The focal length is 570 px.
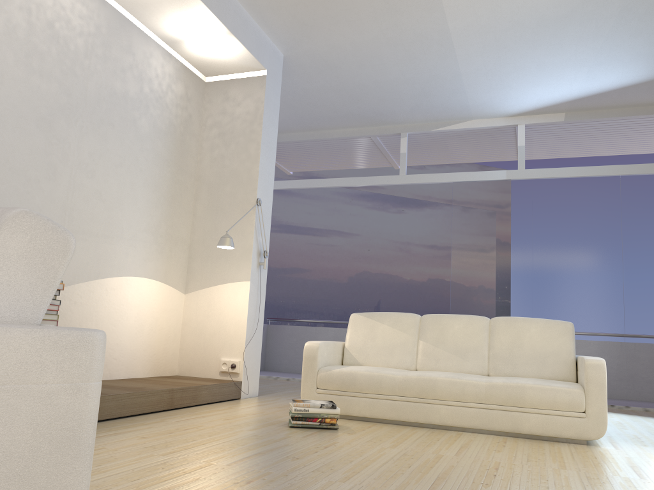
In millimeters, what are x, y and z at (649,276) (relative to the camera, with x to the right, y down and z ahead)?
(3731, 365, 6545)

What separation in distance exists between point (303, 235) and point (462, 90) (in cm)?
627

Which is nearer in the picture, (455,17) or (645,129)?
(455,17)

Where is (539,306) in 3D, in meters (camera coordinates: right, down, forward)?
(2.59, 0.75, 6.89)

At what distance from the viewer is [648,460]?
329 centimetres

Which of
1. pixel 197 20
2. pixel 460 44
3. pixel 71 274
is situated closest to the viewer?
pixel 71 274

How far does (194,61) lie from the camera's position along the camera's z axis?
563 cm

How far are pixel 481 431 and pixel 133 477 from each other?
2.53 metres

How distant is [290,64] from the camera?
20.7 feet

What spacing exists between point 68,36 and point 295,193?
27.4 feet

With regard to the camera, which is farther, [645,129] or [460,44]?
[645,129]

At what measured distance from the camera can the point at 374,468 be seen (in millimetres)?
2662

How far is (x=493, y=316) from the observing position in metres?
7.05

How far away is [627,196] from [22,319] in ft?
23.0

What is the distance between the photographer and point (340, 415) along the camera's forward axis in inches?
169

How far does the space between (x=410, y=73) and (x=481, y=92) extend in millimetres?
969

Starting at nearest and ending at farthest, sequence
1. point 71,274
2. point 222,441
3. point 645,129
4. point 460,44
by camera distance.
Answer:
point 222,441 → point 71,274 → point 460,44 → point 645,129

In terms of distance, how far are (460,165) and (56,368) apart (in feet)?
46.5

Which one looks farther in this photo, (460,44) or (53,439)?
(460,44)

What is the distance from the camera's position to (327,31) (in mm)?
5589

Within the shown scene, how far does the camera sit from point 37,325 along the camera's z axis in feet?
3.85

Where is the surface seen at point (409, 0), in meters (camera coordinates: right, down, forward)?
(0.73, -2.16, 5.01)

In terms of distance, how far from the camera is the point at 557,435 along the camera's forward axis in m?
3.75
